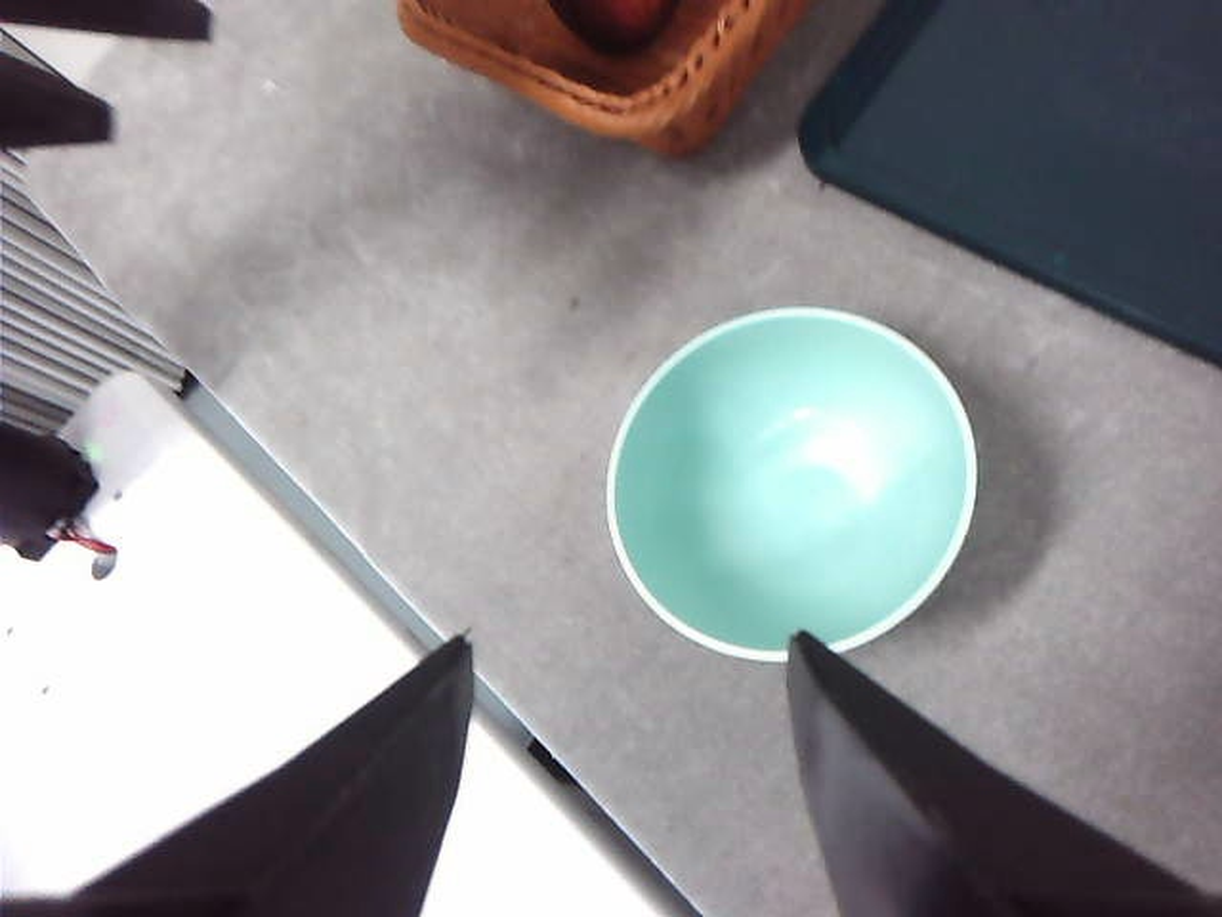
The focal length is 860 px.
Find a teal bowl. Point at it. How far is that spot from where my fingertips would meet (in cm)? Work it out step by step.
Where the fingertips would meet: at (632, 663), depth ≈ 12.3 cm
Teal bowl: at (791, 476), depth ≈ 33.4 cm
Forward = object depth - fingertip depth = 33.4 - 12.3 = 21.1 cm
Right of the fingertips ≈ 6.3 cm
Down from the fingertips ≈ -2.2 cm
Total distance = √(forward² + right² + down²) = √(21.1² + 6.3² + (-2.2)²) = 22.1 cm
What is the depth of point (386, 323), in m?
0.45
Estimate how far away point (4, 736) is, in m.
0.45
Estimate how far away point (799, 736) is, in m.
0.11
